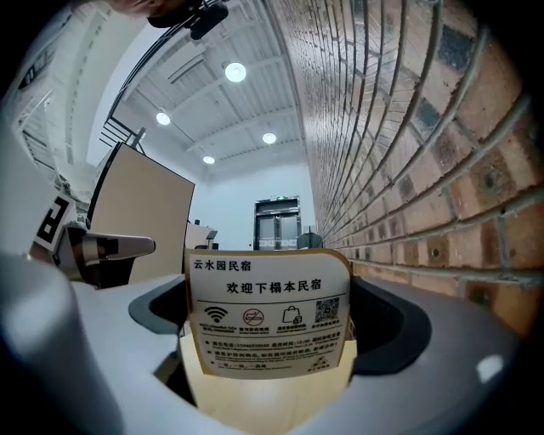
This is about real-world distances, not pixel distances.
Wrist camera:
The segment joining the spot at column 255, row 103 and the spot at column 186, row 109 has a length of 2.616 m.
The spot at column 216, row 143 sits 5.335 m from the camera.
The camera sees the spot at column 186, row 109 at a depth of 3.467 m.
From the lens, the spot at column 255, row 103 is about 3.778 m away.
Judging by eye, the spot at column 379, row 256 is 0.282 m from the camera.
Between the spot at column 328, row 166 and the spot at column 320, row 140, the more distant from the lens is the spot at column 320, row 140.
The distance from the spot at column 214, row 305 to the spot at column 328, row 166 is 1.084 m.
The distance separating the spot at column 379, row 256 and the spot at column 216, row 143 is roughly 6.751 m.
